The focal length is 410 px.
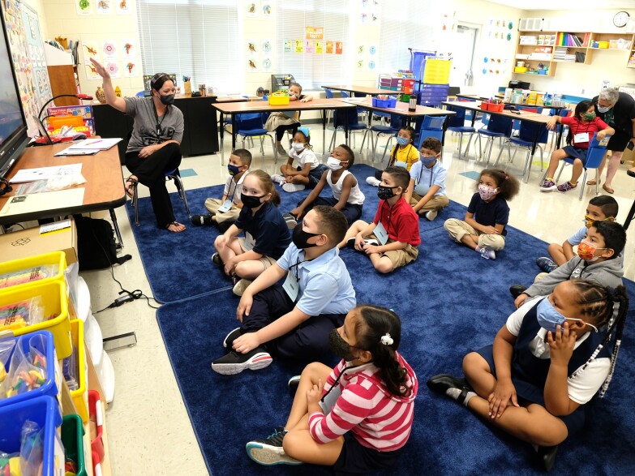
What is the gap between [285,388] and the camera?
1910mm

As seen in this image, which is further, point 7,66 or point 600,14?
point 600,14

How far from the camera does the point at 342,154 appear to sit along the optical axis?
11.4 ft

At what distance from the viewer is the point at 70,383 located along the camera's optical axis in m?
1.30

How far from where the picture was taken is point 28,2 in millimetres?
4255

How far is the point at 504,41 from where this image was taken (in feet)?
34.4

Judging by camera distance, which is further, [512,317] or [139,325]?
[139,325]

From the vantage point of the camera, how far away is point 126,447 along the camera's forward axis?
1614 mm

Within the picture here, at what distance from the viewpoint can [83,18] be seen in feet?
19.0

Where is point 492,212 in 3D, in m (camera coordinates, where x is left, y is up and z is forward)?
(-1.44, 0.21, 3.36)

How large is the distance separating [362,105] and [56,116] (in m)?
3.86

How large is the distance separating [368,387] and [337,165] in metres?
2.46

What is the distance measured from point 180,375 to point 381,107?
4876 millimetres

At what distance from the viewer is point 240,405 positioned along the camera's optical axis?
182 cm

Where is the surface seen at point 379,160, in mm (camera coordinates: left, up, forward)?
(-910, 1136, 6024)

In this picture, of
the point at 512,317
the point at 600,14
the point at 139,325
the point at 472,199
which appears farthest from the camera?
the point at 600,14

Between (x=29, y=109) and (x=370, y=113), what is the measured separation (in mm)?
4871

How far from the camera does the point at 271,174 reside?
5.15m

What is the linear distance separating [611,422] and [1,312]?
2.43 metres

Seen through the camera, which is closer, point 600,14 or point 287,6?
point 287,6

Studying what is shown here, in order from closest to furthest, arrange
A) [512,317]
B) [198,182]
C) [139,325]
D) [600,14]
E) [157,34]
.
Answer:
[512,317] < [139,325] < [198,182] < [157,34] < [600,14]

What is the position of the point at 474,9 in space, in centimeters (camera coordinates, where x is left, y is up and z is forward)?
(-373, 542, 968)

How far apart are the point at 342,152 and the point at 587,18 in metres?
9.30
